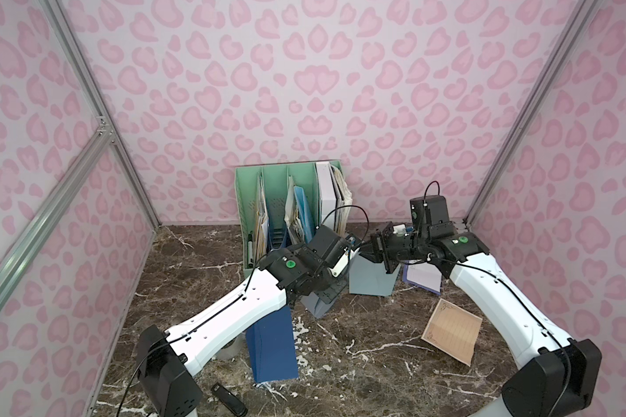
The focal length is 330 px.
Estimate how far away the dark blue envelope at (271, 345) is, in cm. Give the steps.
Edge pixels: (249, 348), (293, 342)
Real size ≈ 12.7 cm
Size in pixels = sqrt((293 - 249)^2 + (348 - 342)^2) = 44 px
Distance = focal length * real size / size in pixels = 330 * 12.7 / 44 = 95.2 cm
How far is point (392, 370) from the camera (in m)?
0.881
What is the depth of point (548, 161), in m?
0.891
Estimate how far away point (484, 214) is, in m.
1.195
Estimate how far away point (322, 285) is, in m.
0.627
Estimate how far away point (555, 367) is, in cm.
41.8
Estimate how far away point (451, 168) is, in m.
1.105
